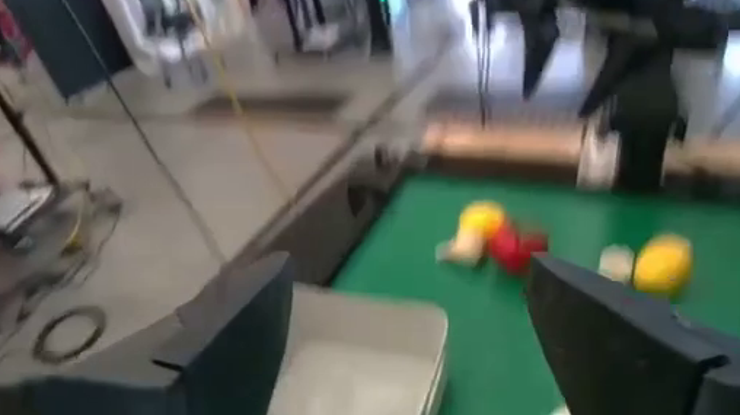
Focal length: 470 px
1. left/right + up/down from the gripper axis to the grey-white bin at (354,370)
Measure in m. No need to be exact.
Left 0.03 metres, down 0.30 metres
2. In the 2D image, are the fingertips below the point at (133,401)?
No
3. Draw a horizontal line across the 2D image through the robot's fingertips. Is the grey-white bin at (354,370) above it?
No
